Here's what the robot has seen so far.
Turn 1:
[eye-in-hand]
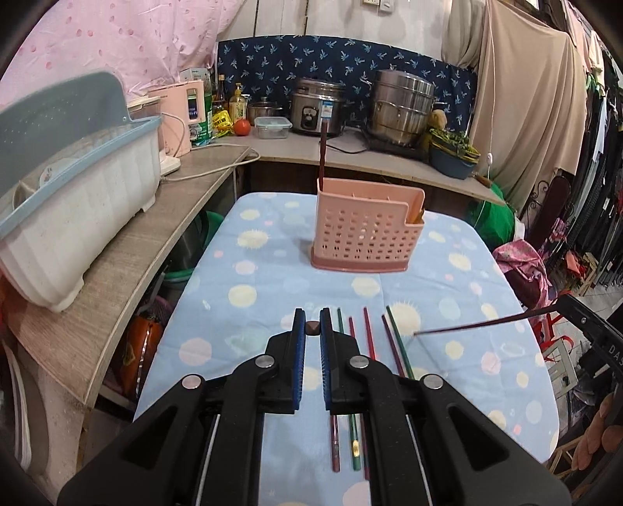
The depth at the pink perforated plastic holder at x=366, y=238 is 383 millimeters.
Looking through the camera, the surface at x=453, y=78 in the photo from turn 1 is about 876 millimeters away.
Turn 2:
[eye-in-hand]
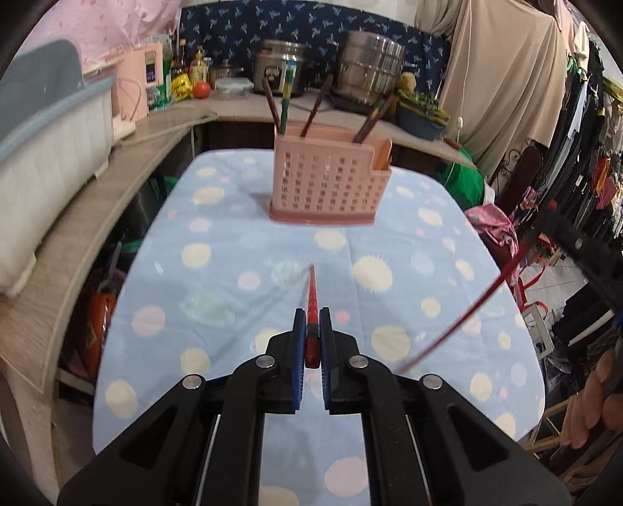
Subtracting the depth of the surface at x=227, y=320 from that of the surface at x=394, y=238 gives 143 millimeters.
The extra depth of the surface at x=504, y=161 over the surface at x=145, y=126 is 609 millimeters.
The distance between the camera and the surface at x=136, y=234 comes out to 517 millimeters.
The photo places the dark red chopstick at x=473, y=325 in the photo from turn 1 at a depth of 343 millimeters.
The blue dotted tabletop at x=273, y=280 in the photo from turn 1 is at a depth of 398 millimeters.
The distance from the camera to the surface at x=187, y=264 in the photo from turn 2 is 304 millimeters.
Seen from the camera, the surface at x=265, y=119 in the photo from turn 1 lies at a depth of 920 millimeters.
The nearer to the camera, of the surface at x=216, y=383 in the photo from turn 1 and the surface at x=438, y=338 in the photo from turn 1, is the surface at x=216, y=383 in the photo from turn 1.
